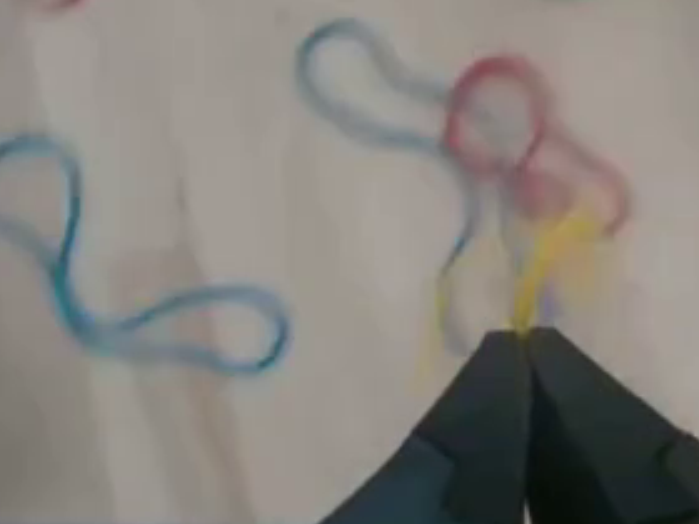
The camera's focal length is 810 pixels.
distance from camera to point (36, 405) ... 29.4 cm
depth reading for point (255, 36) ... 30.5 cm
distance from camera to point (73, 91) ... 31.5 cm
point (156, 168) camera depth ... 30.3 cm
